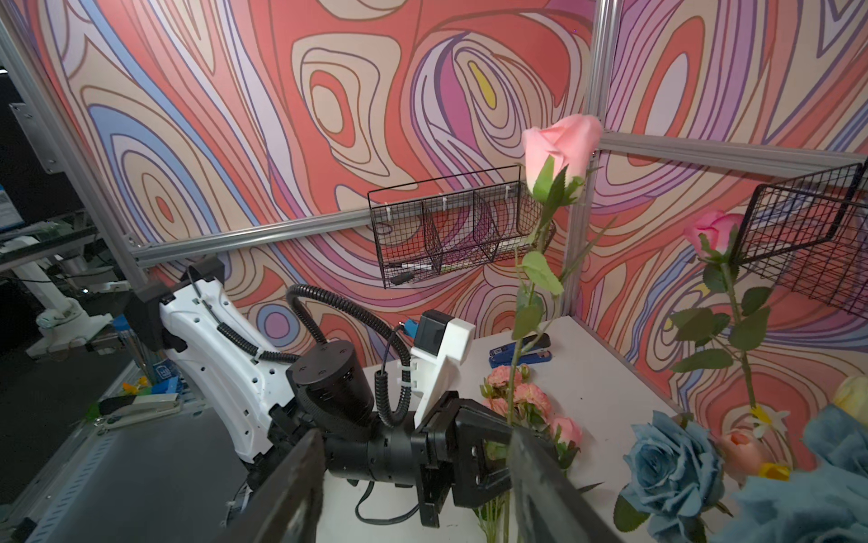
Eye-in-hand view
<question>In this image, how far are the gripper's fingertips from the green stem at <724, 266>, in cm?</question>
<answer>About 44.4 cm</answer>
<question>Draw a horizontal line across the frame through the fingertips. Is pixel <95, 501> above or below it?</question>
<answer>Below</answer>
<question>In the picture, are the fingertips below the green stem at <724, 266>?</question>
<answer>Yes</answer>
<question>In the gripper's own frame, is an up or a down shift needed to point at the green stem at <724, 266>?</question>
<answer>Down</answer>
